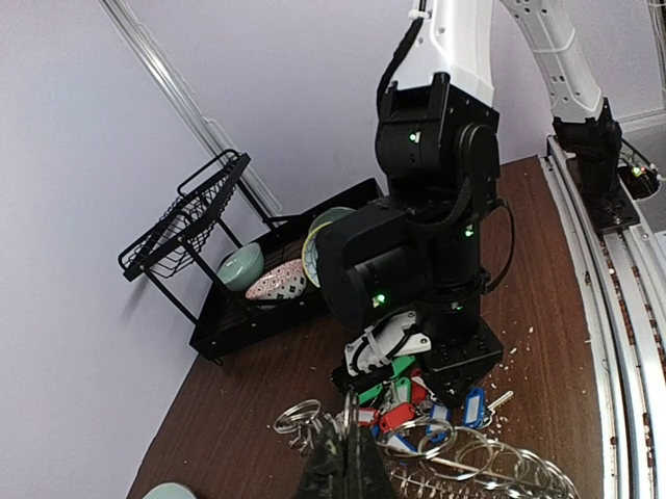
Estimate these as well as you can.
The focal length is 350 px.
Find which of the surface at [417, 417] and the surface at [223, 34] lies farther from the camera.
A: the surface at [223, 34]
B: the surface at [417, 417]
A
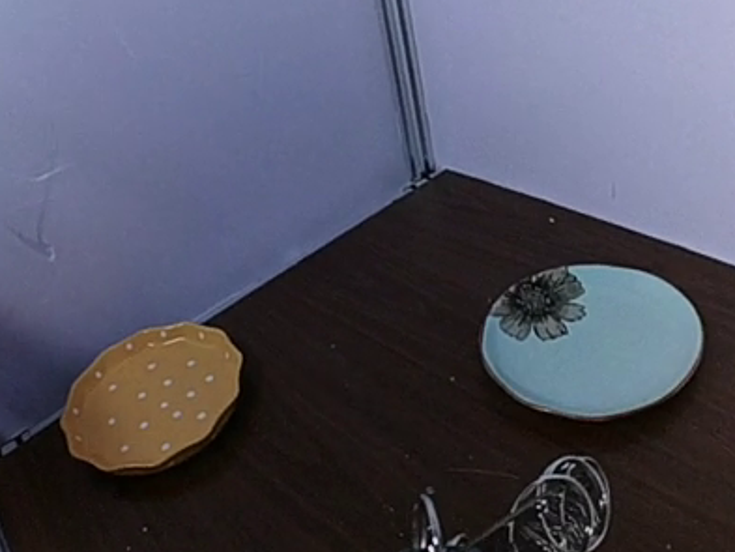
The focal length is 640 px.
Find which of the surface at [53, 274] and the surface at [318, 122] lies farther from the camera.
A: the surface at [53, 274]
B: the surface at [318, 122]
B
